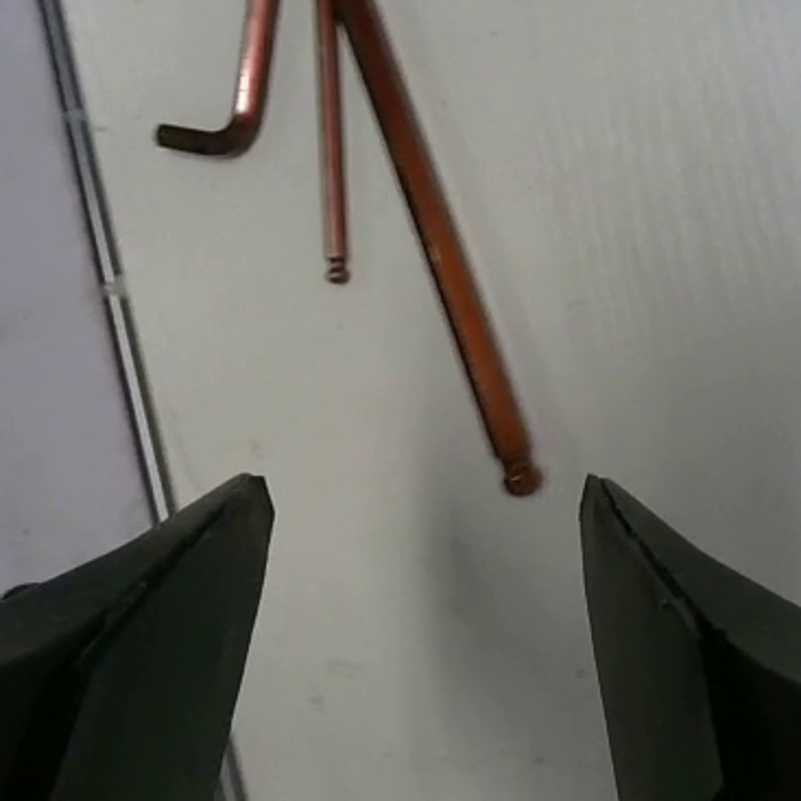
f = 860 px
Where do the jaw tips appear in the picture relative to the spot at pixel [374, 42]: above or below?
Below
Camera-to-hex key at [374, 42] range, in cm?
24.4 cm
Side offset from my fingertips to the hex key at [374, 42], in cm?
Left by 1.9 cm
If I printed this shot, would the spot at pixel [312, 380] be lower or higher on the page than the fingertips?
Higher
